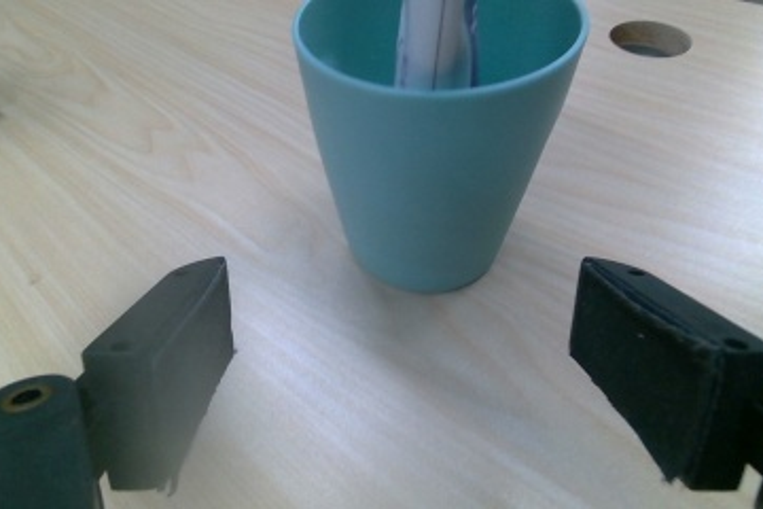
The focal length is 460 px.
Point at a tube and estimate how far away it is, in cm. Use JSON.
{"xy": [437, 43], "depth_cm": 12.1}
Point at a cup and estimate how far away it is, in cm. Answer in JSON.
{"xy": [433, 160], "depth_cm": 13.0}
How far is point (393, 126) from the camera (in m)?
0.123
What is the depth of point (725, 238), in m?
0.204
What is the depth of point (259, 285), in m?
0.207
